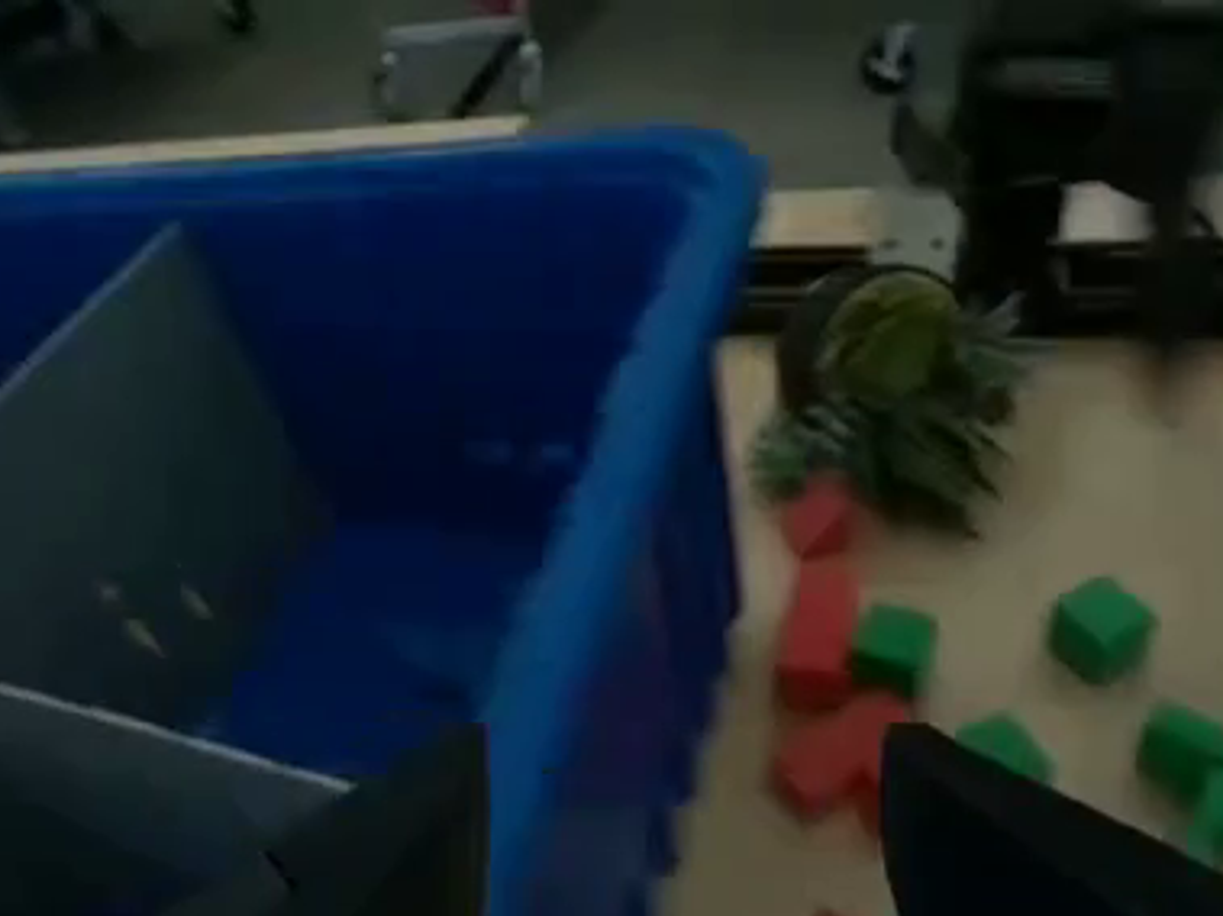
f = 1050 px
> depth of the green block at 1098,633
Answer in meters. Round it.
0.43 meters
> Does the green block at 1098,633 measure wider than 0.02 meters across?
yes
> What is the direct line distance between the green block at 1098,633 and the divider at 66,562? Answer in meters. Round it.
0.41 meters
